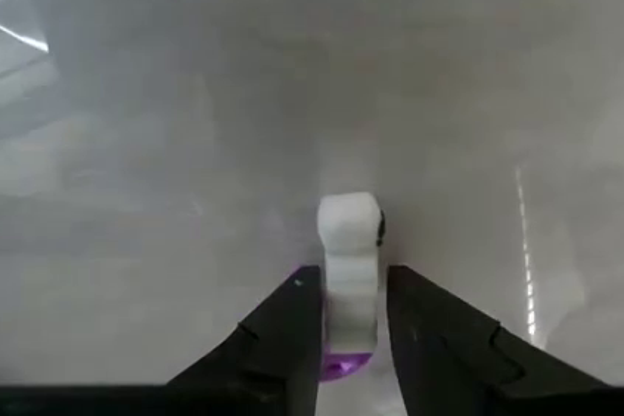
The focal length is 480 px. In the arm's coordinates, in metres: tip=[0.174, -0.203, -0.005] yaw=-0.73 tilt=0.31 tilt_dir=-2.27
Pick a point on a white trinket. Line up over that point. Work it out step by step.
White trinket: at (350, 248)
Where the gripper would land: (355, 285)
Offset right in the picture ≈ -0.001 m
Offset up in the picture ≈ 0.014 m
Picture right, in the arm's axes = (cos(yaw), sin(yaw)) = (cos(-0.73), sin(-0.73)) = (0.745, -0.667)
Picture up, in the arm's axes = (-sin(yaw), cos(yaw)) = (0.667, 0.745)
Move = offset right × picture right + offset up × picture up = -0.001 × (0.745, -0.667) + 0.014 × (0.667, 0.745) = (0.009, 0.011) m
Goal = tip + move = (0.174, -0.203) + (0.009, 0.011) = (0.183, -0.192) m
Length of the move = √(0.009² + 0.011²) = 0.014 m
Lined up to begin with (within 0.02 m)? 0.014 < 0.02, so yes
